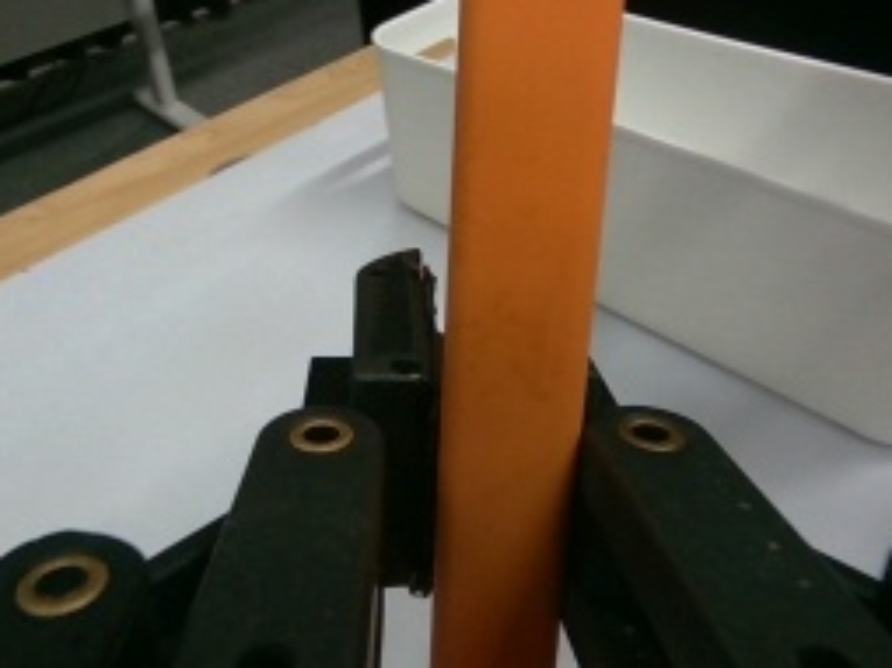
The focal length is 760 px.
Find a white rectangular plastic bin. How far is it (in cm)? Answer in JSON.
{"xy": [886, 194], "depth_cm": 30.6}
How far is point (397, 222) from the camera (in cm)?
40.5
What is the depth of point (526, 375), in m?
0.072
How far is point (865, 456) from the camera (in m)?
0.274
